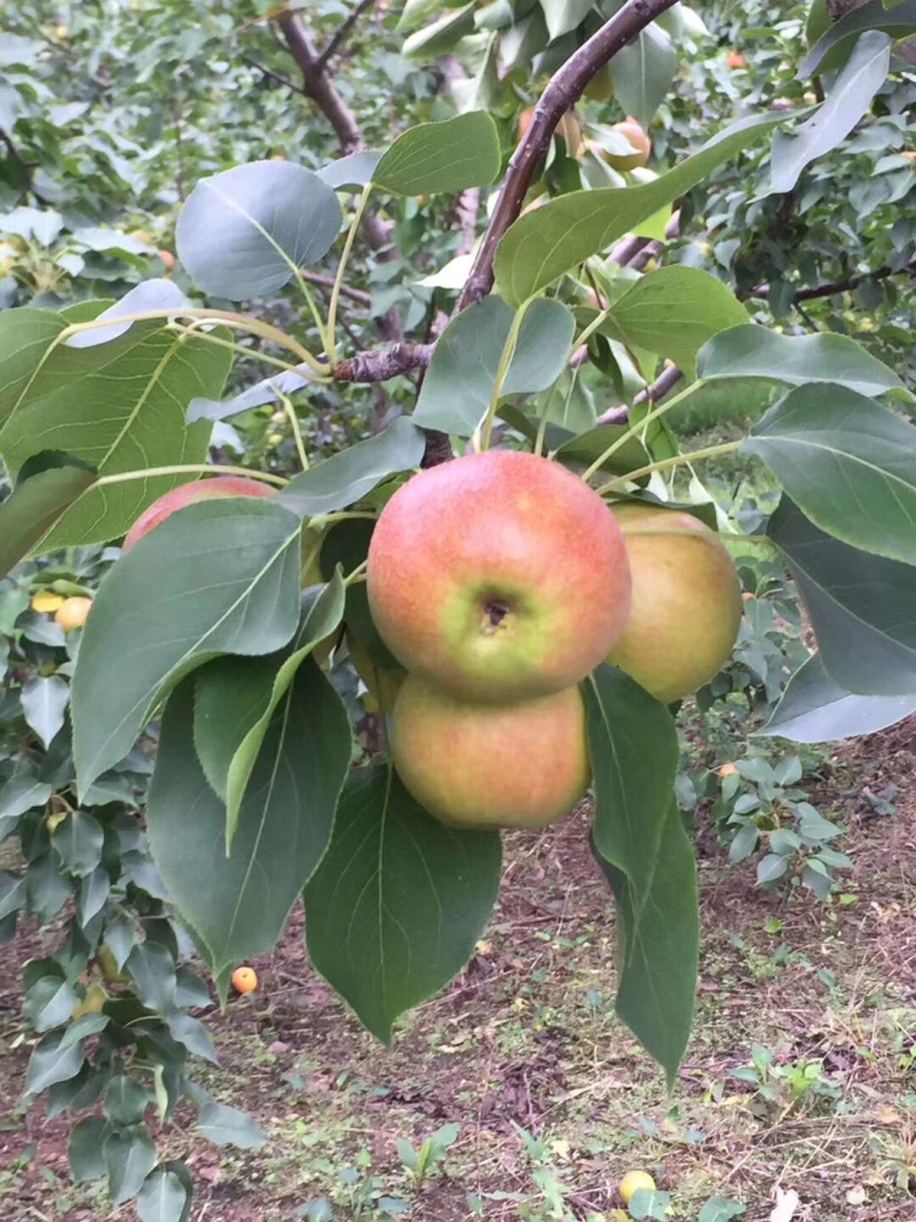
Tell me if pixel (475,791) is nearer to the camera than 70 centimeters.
Yes.

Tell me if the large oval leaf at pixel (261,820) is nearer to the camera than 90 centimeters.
Yes.

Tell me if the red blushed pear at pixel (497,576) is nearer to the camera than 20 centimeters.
No.

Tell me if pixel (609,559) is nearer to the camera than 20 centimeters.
No.

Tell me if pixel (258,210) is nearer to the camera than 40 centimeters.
No.

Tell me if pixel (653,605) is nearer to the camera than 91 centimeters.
Yes.

